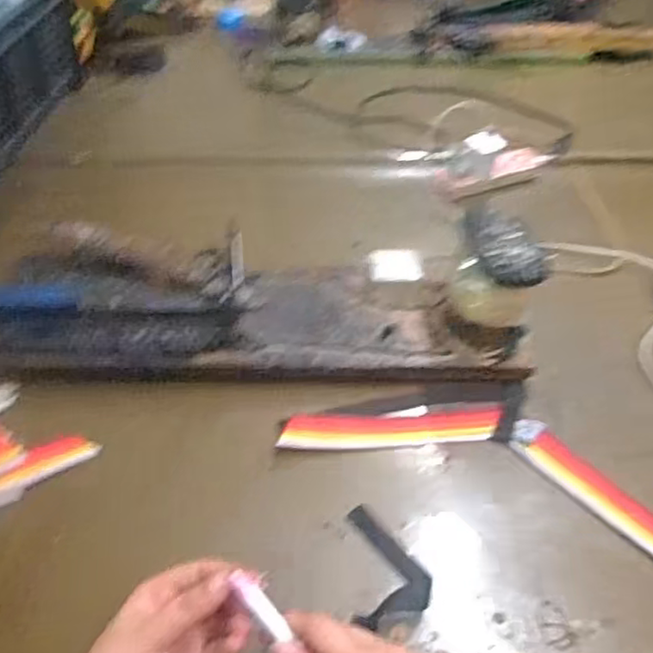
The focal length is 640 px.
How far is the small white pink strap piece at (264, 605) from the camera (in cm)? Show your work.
Edges: (234, 572), (286, 644)
Actual span ≈ 5.0 cm
Span in pixels = √((286 − 234)² + (644 − 572)²) = 89 px
Distance from the camera = focal length × actual span / span in pixels = 640 × 5.0 / 89 = 36.0 cm
